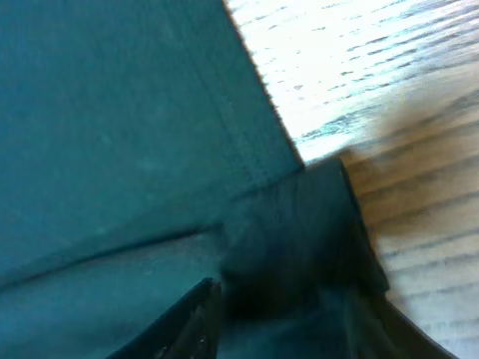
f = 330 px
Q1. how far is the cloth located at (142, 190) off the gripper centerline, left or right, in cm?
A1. 5.7 cm to the left

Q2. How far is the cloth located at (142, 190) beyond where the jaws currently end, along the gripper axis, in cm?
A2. 4.6 cm

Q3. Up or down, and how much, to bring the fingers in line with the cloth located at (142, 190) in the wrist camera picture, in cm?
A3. 1.1 cm up

